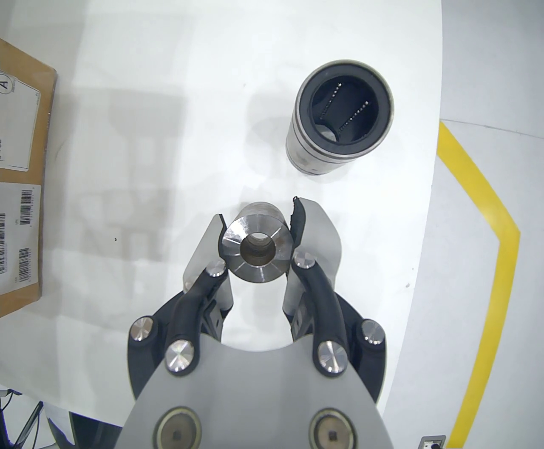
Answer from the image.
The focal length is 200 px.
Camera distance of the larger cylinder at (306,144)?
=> ~10.8 centimetres
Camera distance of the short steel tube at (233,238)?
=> ~10.0 centimetres
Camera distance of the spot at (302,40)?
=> ~16.3 centimetres
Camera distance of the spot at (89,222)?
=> ~18.7 centimetres
